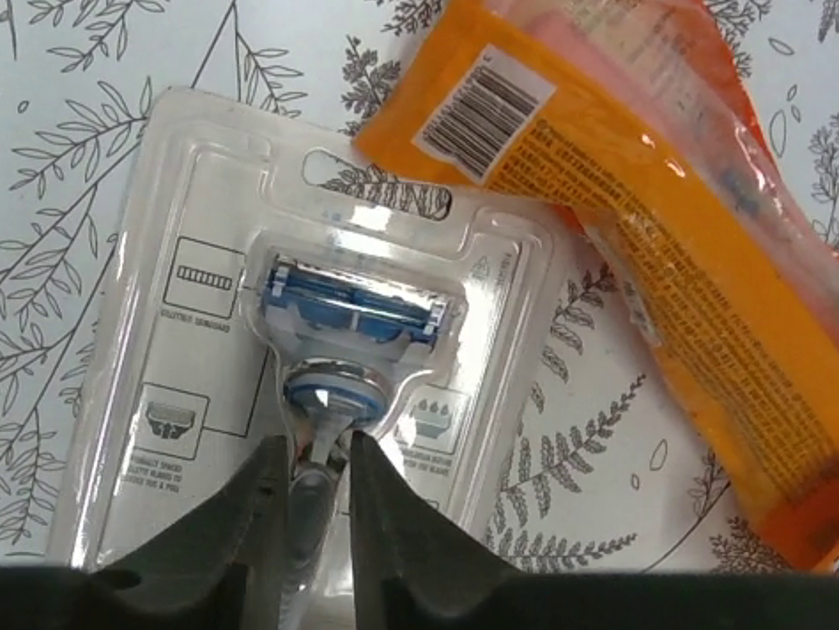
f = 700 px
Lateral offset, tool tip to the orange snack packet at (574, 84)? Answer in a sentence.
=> I need to move sideways to line up with the orange snack packet at (574, 84), and the move is 5.0 centimeters to the right.
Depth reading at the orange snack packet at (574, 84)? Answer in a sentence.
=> The range from the camera to the orange snack packet at (574, 84) is 13.4 centimeters.
